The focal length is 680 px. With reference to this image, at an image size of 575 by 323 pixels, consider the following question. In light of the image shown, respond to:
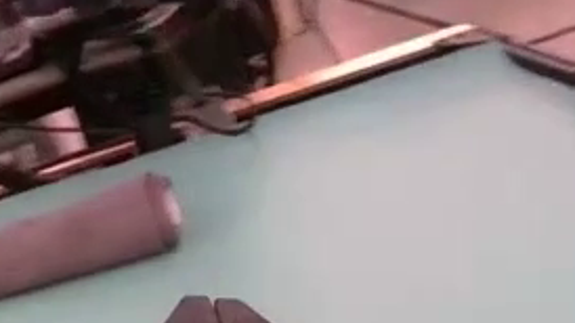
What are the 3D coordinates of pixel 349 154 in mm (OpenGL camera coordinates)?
(55, 6, -679)

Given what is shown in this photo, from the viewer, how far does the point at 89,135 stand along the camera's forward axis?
2.505ft

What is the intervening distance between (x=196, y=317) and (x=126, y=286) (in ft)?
1.550

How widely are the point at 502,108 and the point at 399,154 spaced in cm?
10.9

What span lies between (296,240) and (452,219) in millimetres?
113

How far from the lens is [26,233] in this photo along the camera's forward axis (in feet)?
1.855

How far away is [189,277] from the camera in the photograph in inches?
21.02

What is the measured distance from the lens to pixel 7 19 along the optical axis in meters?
0.525

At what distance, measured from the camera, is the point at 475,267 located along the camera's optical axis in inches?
18.22

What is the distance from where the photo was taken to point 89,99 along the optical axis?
2.313ft

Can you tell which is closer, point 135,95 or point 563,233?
point 563,233

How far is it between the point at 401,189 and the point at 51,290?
0.308m

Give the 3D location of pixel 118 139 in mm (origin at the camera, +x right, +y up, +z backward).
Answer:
(-195, 26, -774)

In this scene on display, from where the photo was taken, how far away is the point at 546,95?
0.685 metres

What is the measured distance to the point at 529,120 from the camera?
64.5cm

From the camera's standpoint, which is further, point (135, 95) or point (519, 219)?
point (135, 95)

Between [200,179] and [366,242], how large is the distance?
24.8 cm

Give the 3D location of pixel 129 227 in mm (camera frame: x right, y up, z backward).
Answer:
(-133, -55, -559)

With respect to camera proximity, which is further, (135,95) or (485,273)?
(135,95)

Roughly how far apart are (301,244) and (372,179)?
0.108 metres

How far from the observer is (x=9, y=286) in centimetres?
56.7
